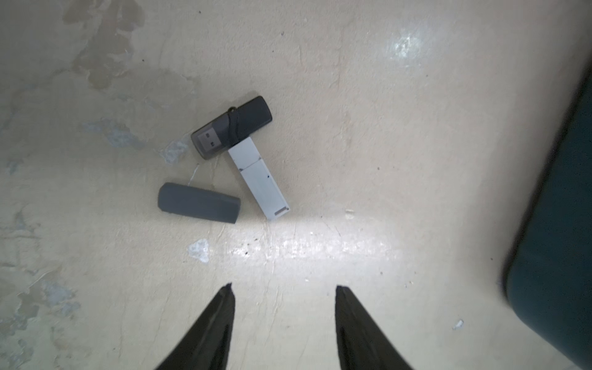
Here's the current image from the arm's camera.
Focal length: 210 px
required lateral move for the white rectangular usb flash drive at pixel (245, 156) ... left
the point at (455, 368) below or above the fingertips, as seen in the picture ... below
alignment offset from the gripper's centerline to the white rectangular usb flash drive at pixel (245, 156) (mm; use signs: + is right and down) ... (-29, -39)
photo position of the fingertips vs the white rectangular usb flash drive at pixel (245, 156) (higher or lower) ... lower
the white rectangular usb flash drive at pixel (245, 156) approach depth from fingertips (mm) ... 69
